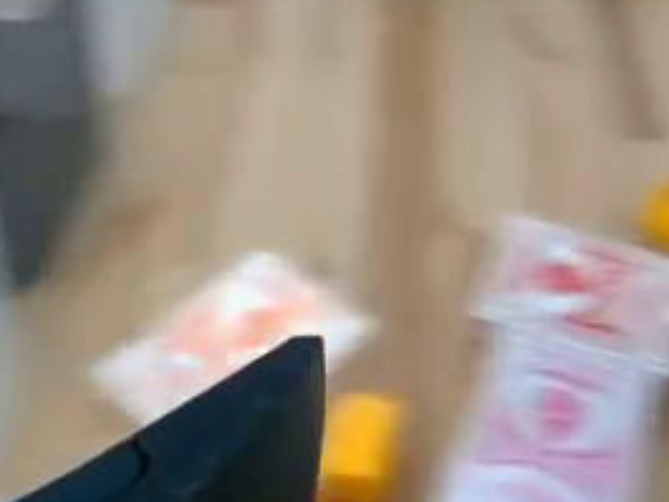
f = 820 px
- Where along the depth axis is point (516, 64), counting from the camera?
- 49.1 centimeters
- What depth does the camera see point (498, 162) at?
- 43.2 centimeters
- How much more depth does point (554, 13) have than point (574, 238)?
- 15.9 centimeters
- If I'm looking through this camera, how far away is point (183, 382)?
- 32.4 centimeters
- What distance is point (132, 107) from the camera at?
- 46.5 centimeters
